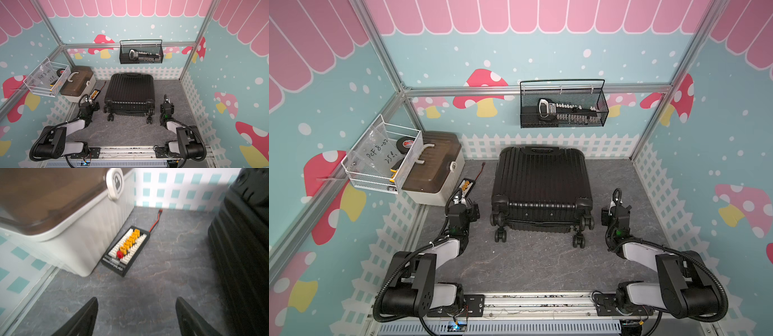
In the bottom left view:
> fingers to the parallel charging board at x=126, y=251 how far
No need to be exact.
149 millimeters
